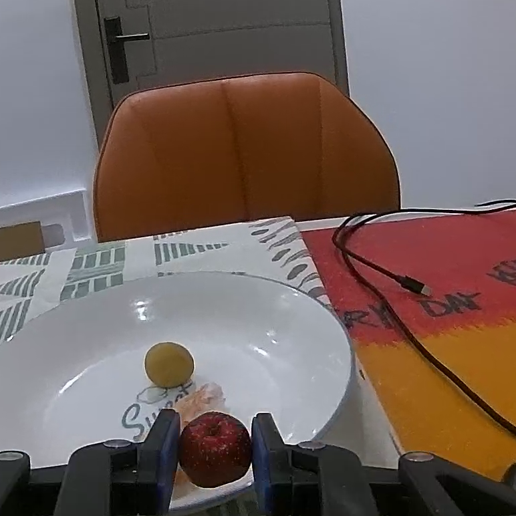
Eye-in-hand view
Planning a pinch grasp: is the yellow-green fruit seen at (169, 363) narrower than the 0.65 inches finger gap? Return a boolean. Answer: False
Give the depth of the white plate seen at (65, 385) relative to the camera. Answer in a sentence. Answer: As far as I can tell, the white plate seen at (65, 385) is 11.7 inches from the camera.
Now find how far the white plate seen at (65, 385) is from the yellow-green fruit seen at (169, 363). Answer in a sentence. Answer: The distance of the yellow-green fruit seen at (169, 363) from the white plate seen at (65, 385) is about 2.8 inches.
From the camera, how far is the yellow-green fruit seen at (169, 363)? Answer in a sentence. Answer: The distance between the lens and the yellow-green fruit seen at (169, 363) is 11.2 inches.
